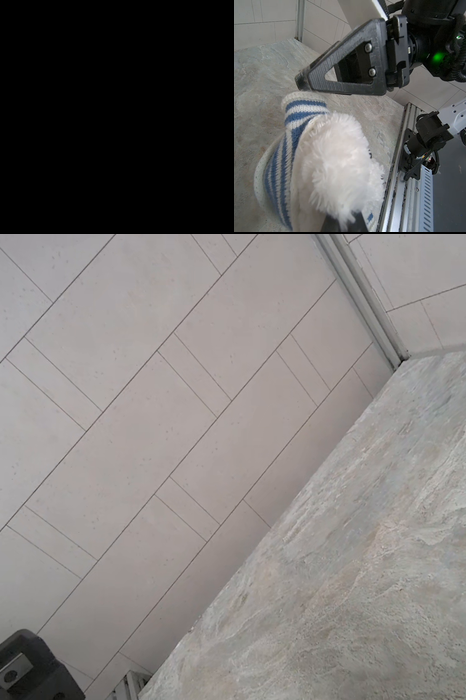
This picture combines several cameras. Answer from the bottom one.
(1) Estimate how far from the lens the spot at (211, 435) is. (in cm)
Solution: 73.0 cm
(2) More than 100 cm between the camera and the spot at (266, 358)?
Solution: No
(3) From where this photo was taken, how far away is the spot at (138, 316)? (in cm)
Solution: 68.6 cm
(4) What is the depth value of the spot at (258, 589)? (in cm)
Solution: 59.2 cm
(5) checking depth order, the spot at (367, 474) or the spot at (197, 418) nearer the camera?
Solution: The spot at (367, 474)
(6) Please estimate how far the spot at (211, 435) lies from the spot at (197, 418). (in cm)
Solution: 3.4 cm
